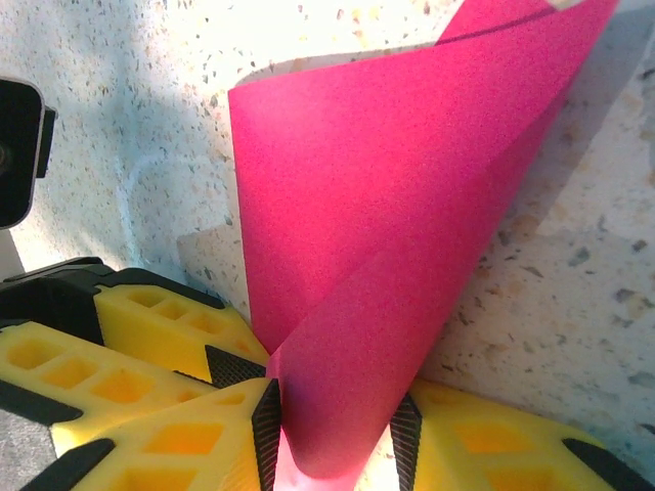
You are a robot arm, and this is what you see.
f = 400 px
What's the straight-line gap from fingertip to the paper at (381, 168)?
Looks like 53 millimetres.

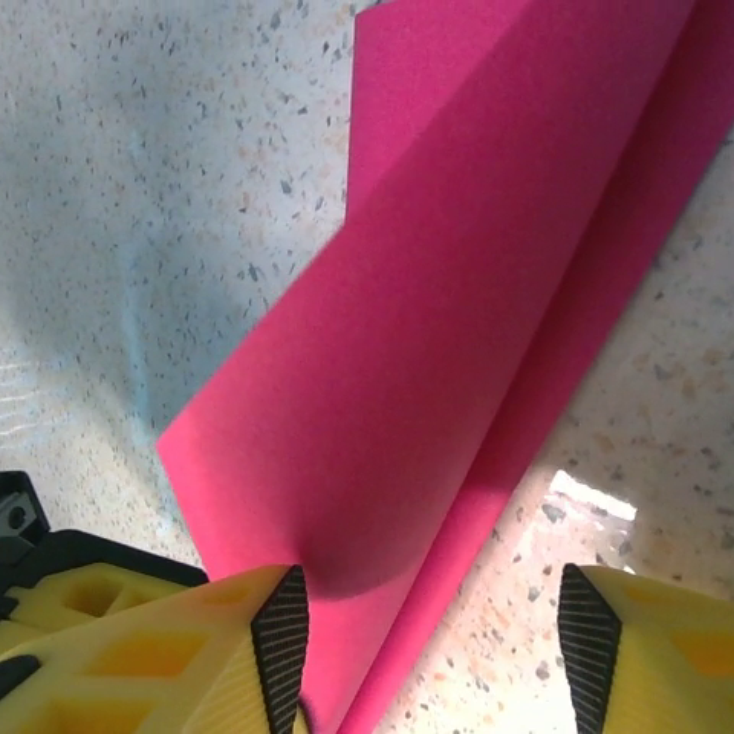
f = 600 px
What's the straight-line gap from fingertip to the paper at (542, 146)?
Looks like 68 millimetres.

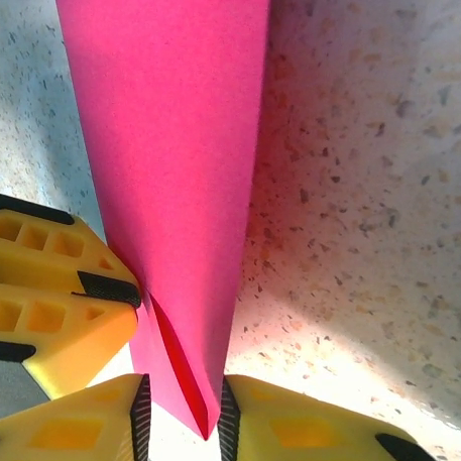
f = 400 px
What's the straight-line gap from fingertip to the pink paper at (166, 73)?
Looks like 77 millimetres.

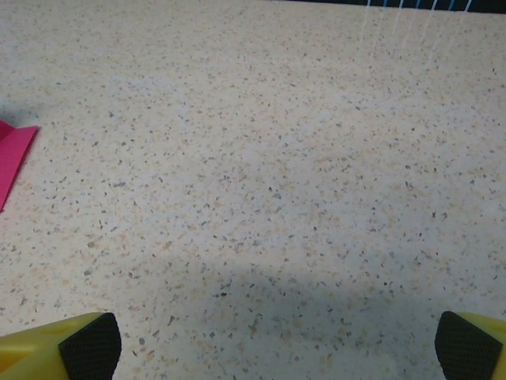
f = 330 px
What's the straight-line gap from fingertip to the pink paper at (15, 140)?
Looks like 247 millimetres.

